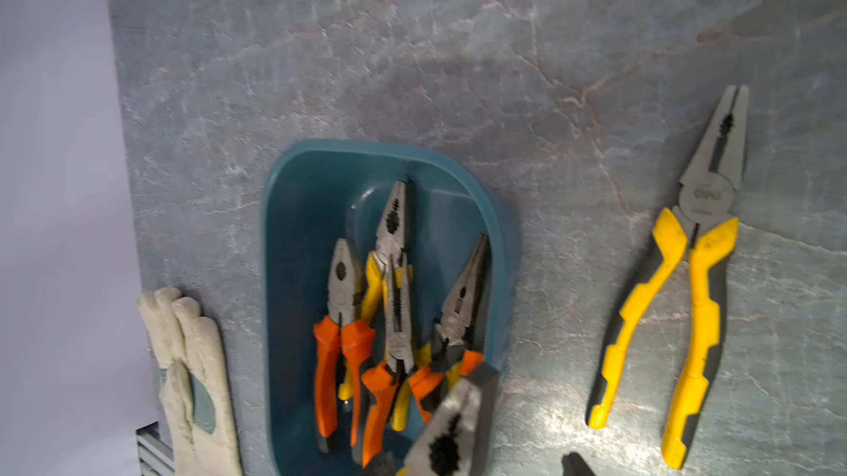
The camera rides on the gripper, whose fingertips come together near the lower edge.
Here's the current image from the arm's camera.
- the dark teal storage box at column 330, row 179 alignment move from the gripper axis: 3.8 in left and 1.9 in up
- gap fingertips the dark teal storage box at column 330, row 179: 7.7 in
